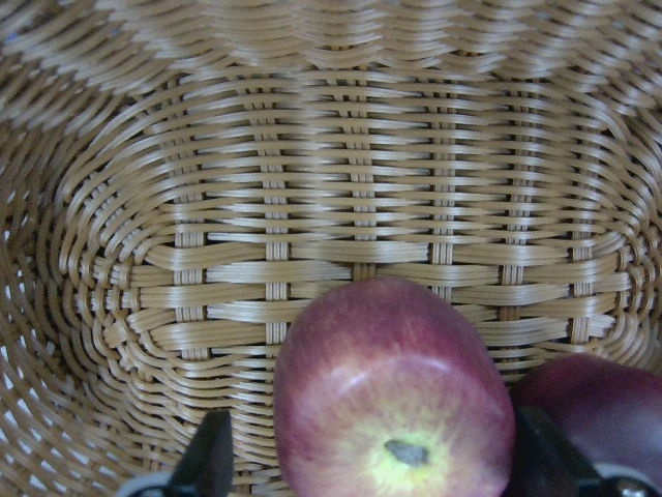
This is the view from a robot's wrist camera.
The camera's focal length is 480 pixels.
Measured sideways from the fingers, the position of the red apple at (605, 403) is 8.2 centimeters right.
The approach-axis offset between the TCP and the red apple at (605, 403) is 0.6 centimeters.
